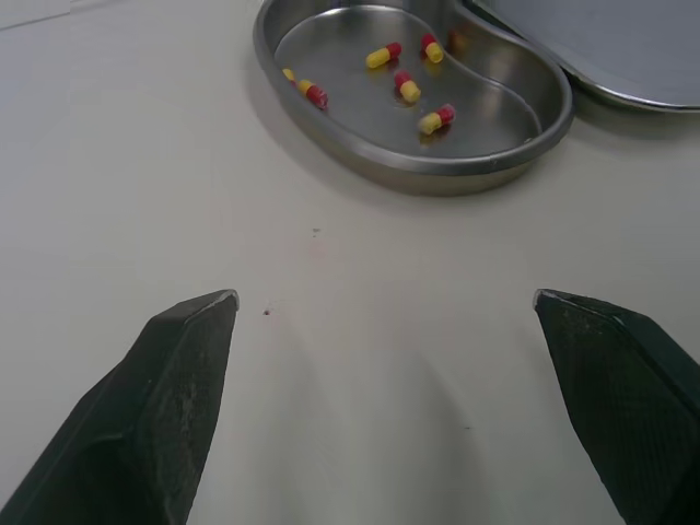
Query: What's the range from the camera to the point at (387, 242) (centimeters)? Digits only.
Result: 17
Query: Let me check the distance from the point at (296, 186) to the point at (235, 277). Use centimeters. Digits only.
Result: 5
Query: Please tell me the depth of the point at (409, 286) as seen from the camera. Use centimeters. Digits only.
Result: 16
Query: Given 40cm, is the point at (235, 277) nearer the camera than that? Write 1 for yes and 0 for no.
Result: 1
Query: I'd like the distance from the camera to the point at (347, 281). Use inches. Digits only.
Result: 6
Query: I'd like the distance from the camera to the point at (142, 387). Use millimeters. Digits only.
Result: 60
